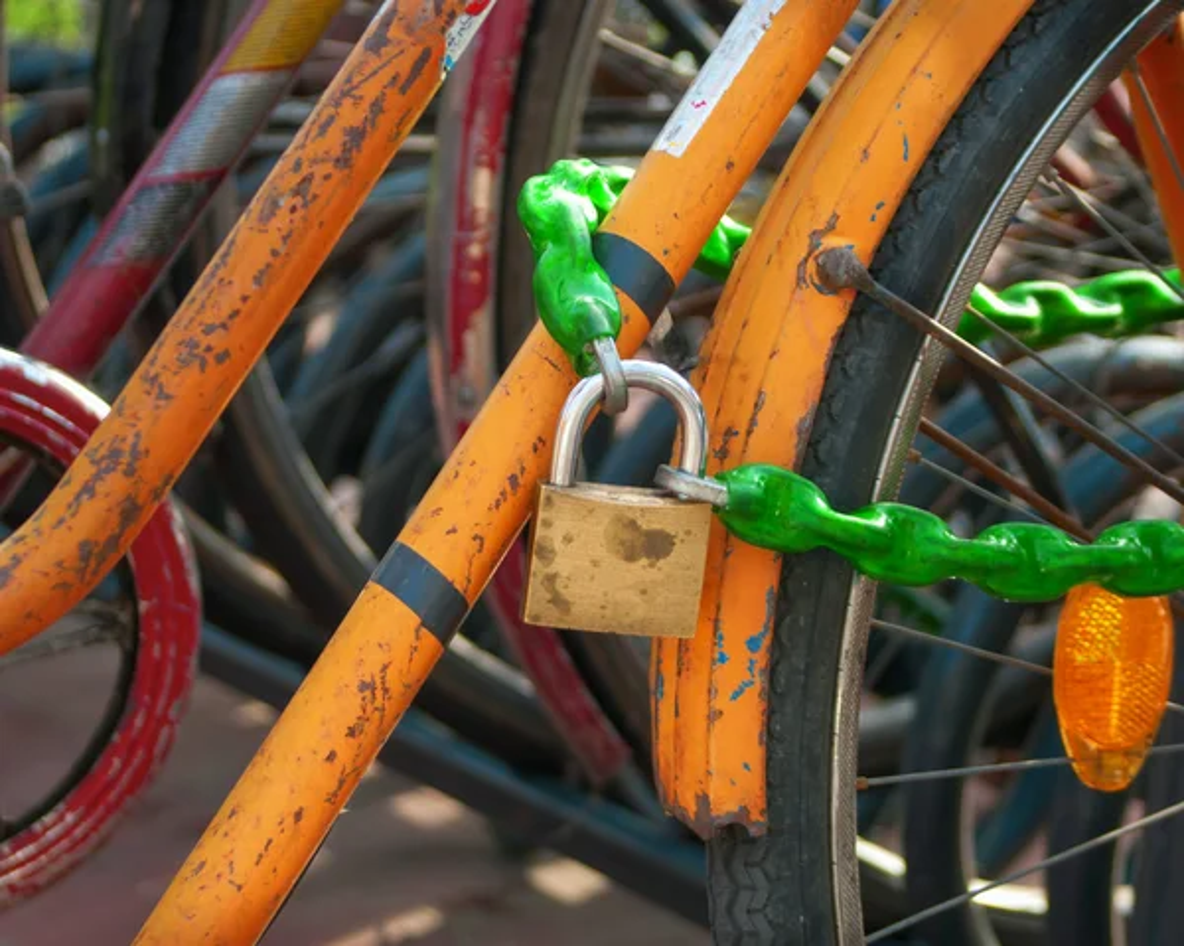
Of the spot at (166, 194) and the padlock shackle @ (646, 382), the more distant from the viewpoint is the spot at (166, 194).
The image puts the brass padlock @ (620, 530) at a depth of 71 cm.
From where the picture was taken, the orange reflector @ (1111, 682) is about 78 cm away.
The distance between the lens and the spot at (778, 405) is 76 cm.
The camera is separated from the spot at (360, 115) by 83 cm.
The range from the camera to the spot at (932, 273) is 77 cm.
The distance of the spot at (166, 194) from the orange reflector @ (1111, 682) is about 45 cm.
